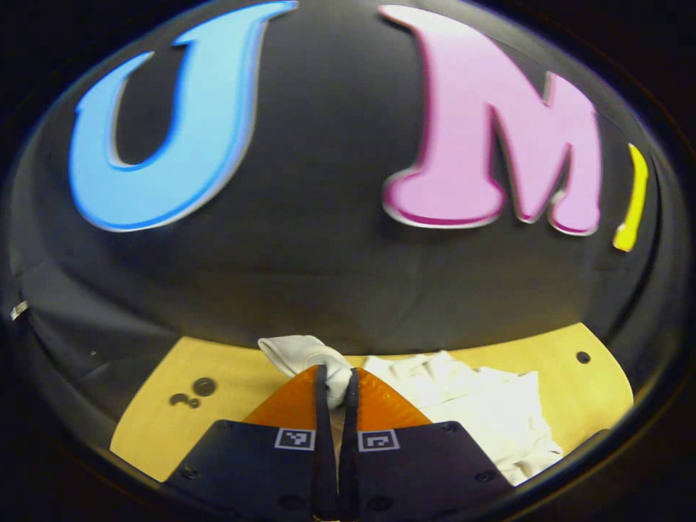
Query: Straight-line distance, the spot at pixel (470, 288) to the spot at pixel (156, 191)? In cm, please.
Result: 37.4 cm
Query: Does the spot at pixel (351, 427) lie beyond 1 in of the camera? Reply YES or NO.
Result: YES
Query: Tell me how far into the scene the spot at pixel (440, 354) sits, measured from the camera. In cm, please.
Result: 37.8 cm
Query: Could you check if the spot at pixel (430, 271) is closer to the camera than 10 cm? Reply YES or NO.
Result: NO
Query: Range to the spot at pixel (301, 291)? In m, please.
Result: 0.262 m
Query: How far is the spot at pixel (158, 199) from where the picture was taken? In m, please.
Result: 0.170 m
